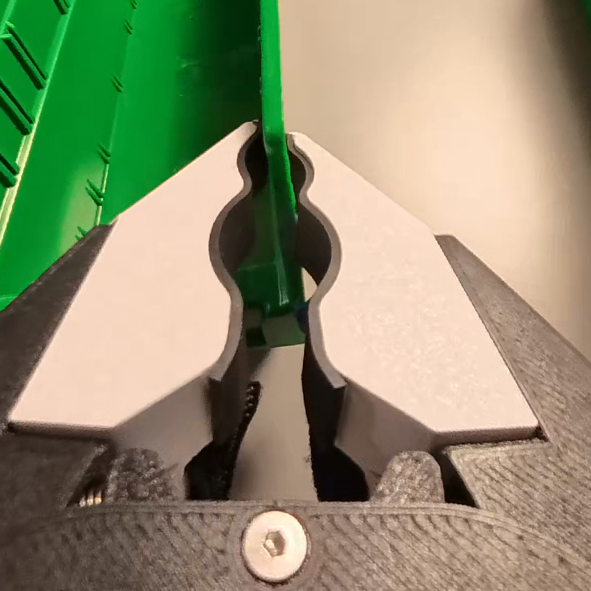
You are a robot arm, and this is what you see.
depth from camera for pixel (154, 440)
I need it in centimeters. about 7.1 centimeters
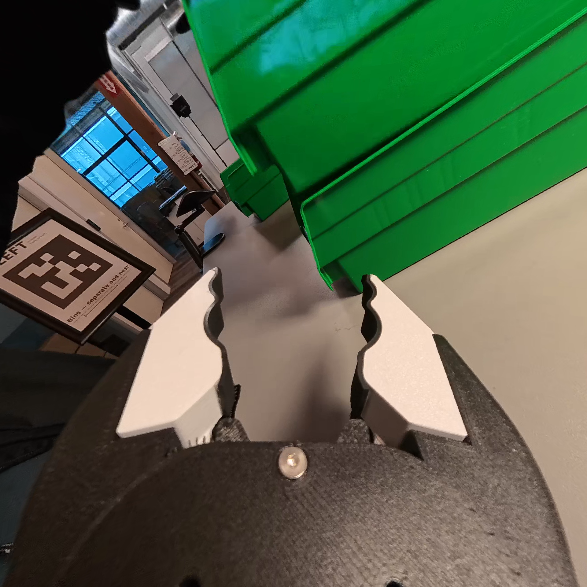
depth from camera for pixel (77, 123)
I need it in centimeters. about 412.2 centimeters
